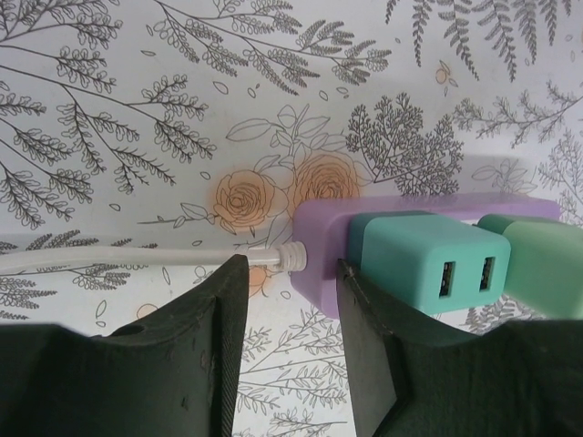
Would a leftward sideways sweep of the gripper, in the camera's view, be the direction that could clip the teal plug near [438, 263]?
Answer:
no
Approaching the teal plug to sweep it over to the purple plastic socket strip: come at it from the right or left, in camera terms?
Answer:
right
